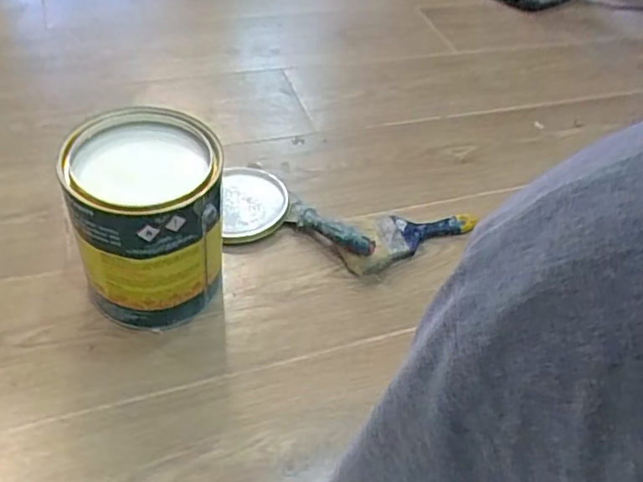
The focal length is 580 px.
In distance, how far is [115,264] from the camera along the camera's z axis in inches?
24.43

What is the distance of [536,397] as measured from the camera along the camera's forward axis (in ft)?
0.621

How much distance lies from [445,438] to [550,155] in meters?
0.910

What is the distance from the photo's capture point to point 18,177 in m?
0.876

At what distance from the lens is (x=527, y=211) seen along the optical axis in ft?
0.646

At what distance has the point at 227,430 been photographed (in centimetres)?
62.6

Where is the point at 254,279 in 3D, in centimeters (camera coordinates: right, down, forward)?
(-8.8, 5.0, 76.7)

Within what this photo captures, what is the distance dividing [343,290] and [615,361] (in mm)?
604

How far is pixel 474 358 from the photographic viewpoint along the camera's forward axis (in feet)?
0.662

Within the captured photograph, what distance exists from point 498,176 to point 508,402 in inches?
31.89

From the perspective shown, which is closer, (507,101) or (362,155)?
(362,155)

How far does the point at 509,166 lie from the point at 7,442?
0.818 meters

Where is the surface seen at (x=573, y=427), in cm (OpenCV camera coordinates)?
(7.9, 5.9, 18.3)

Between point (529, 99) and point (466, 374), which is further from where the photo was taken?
point (529, 99)

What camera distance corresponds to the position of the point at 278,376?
0.672 meters

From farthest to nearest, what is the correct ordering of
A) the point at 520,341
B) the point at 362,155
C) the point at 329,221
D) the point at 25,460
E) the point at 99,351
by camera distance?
the point at 362,155 → the point at 329,221 → the point at 99,351 → the point at 25,460 → the point at 520,341

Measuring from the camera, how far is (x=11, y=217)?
0.827m

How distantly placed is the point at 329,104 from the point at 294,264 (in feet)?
1.325

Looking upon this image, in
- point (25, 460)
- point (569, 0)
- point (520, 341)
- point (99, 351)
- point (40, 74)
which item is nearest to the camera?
point (520, 341)

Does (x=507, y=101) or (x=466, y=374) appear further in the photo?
(x=507, y=101)

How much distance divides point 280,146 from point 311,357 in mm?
410

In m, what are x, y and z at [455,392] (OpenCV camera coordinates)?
(0.049, 0.055, 0.210)

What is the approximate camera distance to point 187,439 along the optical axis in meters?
0.614
